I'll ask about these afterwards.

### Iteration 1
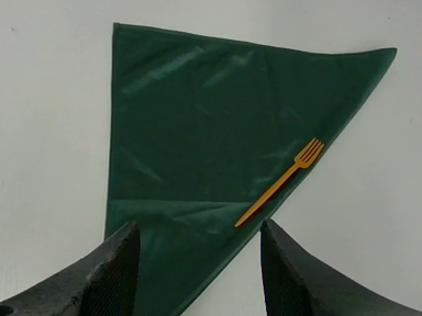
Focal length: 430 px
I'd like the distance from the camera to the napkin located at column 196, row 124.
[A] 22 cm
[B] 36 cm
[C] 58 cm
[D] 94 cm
[C]

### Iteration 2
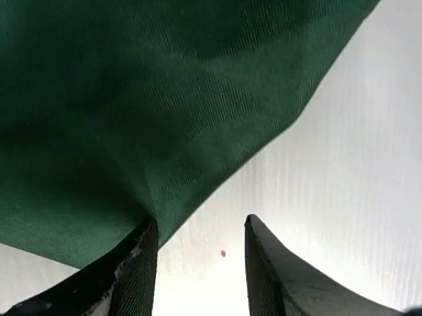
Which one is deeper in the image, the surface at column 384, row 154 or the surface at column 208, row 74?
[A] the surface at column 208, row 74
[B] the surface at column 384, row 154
[B]
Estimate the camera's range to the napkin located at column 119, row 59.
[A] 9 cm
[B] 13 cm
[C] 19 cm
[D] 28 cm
[B]
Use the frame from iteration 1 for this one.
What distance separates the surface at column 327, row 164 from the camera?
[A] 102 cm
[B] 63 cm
[B]
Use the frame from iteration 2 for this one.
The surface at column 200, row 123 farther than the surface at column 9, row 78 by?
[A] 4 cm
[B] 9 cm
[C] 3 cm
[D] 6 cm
[C]
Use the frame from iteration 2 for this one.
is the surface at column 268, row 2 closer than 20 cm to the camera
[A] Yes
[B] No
[A]
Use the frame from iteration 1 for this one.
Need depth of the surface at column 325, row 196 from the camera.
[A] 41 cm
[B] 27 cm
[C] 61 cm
[C]
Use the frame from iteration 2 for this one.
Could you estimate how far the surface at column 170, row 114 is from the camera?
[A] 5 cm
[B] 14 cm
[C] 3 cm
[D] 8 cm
[B]
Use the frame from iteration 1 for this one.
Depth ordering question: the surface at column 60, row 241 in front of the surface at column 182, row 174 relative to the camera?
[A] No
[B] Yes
[B]
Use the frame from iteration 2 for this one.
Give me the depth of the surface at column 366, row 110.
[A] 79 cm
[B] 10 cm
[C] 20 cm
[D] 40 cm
[C]
